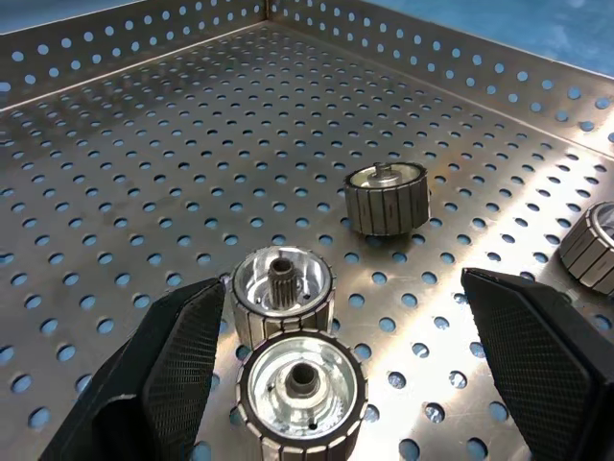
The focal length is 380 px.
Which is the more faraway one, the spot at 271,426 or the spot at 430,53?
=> The spot at 430,53.
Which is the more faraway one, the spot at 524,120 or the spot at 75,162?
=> The spot at 524,120.
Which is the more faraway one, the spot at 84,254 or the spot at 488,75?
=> The spot at 488,75.
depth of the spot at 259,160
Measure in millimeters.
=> ~237 mm.
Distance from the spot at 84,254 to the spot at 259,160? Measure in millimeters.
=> ~110 mm.
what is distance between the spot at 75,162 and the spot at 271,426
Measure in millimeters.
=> ~210 mm.
